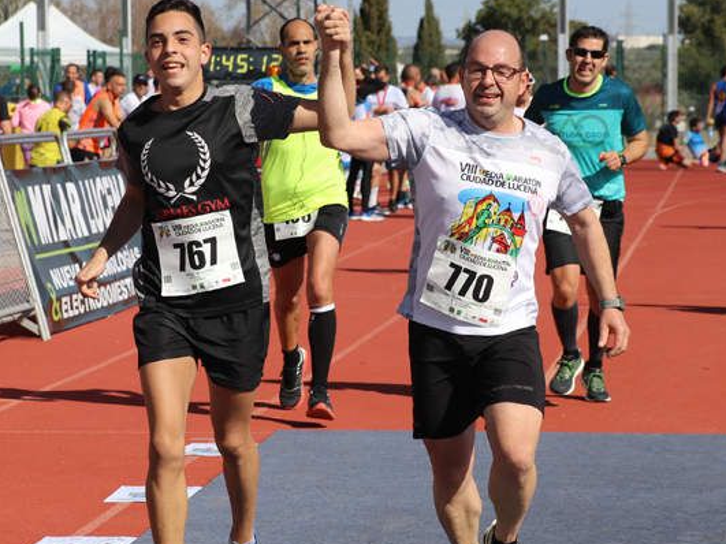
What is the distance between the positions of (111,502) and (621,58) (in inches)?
1503

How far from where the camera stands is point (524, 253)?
5.64 metres

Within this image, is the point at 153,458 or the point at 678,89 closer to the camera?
the point at 153,458

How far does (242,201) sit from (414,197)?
0.60 metres

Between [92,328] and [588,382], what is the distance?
508 cm

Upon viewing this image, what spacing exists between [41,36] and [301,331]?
79.7 ft

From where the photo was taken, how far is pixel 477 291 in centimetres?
558

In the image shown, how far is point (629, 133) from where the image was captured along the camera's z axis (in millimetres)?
10353

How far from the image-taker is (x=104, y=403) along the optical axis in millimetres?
10571

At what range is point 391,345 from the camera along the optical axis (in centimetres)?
1298

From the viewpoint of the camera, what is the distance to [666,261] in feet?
63.7

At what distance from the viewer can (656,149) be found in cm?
3878

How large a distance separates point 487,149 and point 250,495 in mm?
1434

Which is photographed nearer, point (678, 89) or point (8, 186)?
point (8, 186)

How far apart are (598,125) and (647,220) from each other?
15.1m

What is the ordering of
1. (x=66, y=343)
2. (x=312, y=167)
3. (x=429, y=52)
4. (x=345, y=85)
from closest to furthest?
(x=345, y=85) → (x=312, y=167) → (x=66, y=343) → (x=429, y=52)

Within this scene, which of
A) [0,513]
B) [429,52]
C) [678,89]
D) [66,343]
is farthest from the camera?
[429,52]

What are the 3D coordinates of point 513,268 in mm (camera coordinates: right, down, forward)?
(478, -11, 5596)

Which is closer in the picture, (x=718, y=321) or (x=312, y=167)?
(x=312, y=167)

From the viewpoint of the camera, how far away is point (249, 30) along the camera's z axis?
38.1 meters

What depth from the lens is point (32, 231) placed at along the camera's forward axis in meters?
13.7

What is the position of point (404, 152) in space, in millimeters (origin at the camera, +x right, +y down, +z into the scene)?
(131, -382, 5606)

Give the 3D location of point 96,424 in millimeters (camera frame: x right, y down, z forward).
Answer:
(-1509, 863, 9852)
